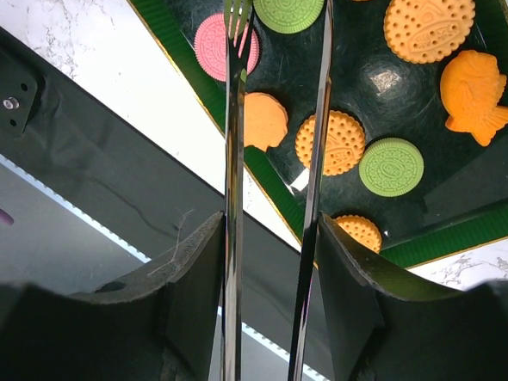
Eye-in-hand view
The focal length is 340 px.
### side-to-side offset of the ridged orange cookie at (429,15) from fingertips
Roughly 9.1 cm right for the ridged orange cookie at (429,15).

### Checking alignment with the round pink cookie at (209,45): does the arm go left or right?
Looks like left.

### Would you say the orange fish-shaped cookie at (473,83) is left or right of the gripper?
Hmm, right.

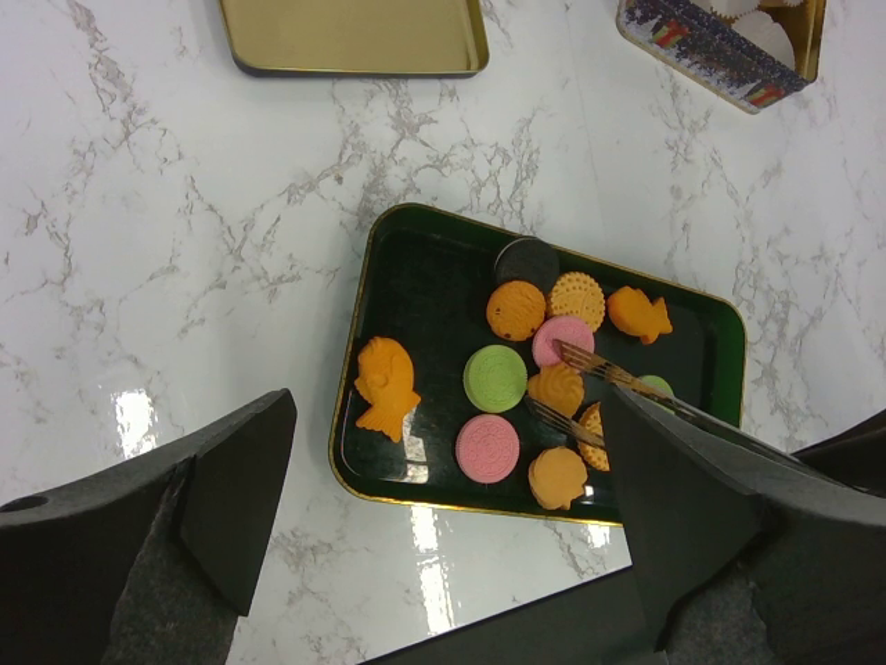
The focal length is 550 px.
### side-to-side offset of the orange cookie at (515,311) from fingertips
Roughly 4.5 cm right for the orange cookie at (515,311).

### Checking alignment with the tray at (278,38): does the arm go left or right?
Looks like left.

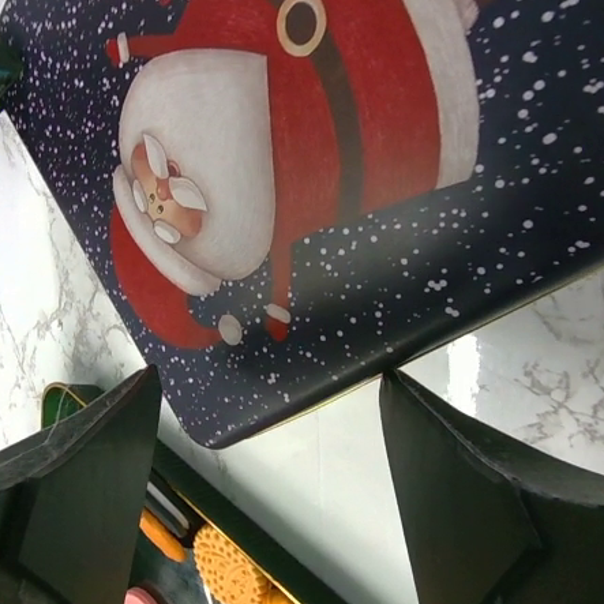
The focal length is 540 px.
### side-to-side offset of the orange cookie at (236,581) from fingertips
Roughly 1.7 cm left for the orange cookie at (236,581).

